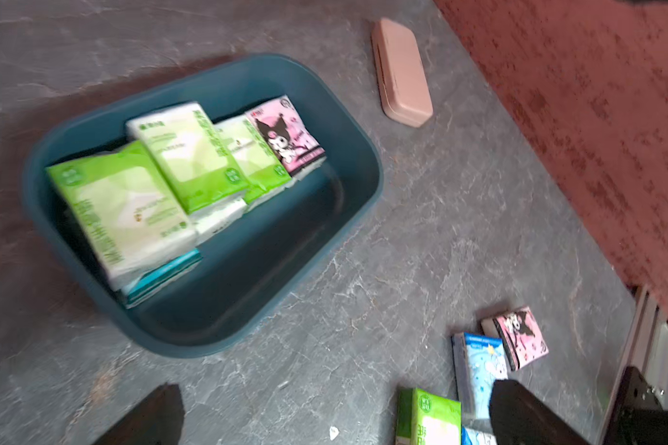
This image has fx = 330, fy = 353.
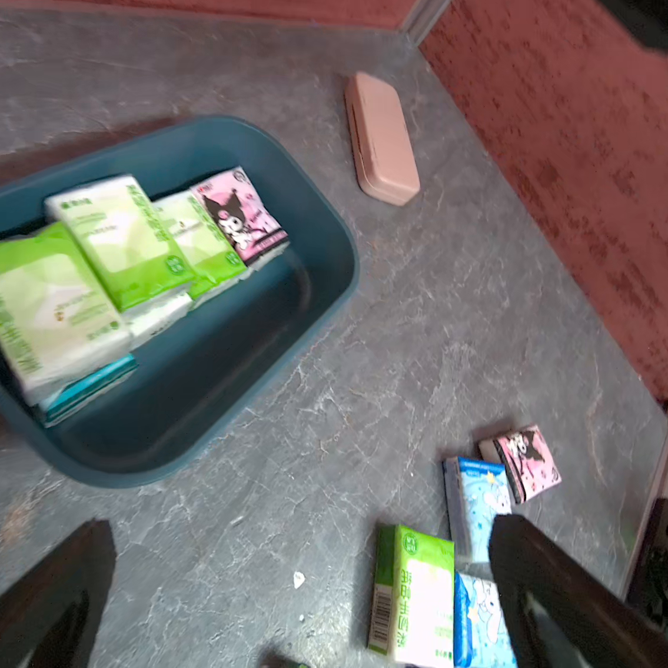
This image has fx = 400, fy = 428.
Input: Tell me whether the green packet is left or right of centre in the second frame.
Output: left
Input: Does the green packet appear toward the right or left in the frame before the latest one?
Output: left
